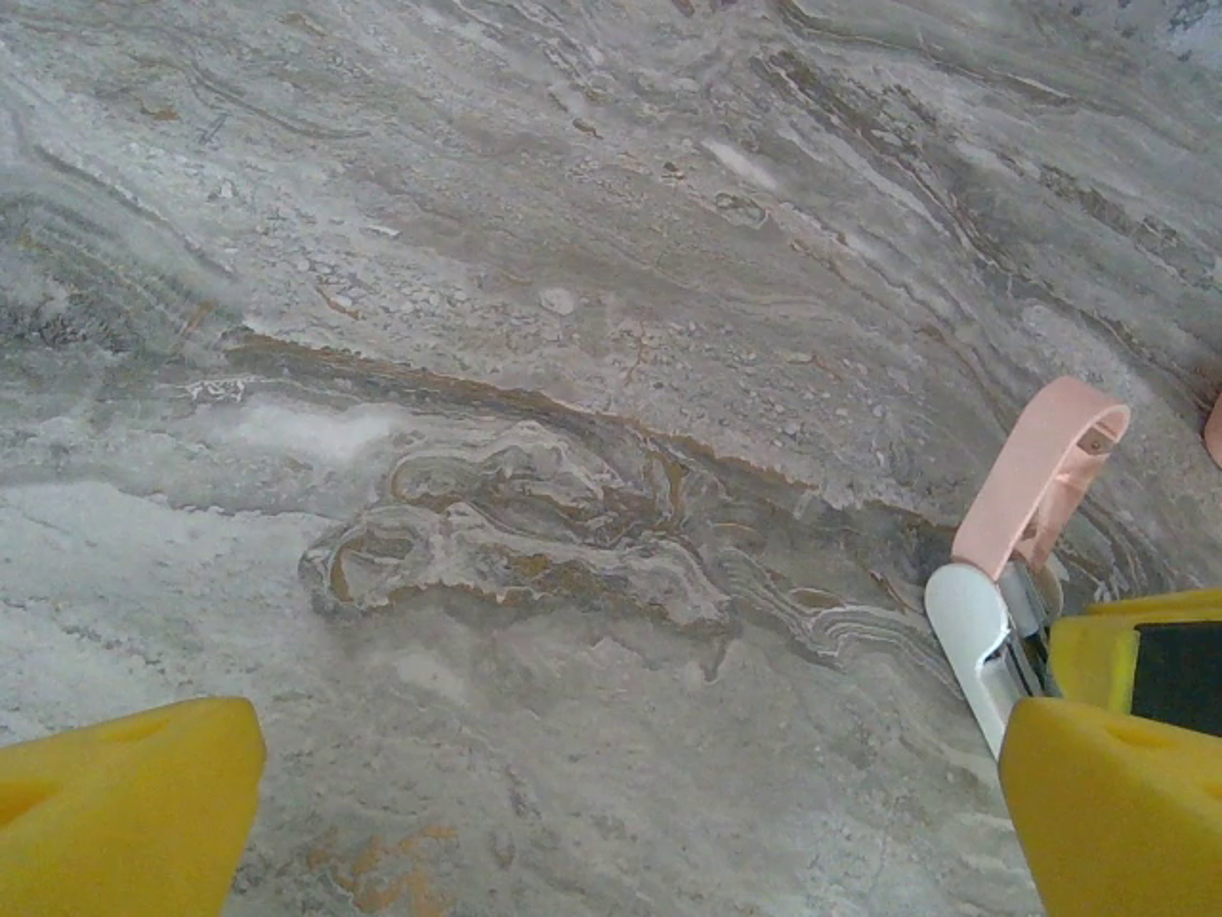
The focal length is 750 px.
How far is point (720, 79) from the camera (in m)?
0.315
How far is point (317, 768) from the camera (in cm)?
14.7
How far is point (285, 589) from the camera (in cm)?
16.0
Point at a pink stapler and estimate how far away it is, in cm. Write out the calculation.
Pixel: (995, 600)
Endpoints: (972, 711), (1060, 379)
Apparent size = √((1060 − 972)² + (711 − 379)²) = 343 px
True size ≈ 9.2 cm
Depth = focal length × true size ÷ apparent size = 750 × 9.2 ÷ 343 = 20.1 cm
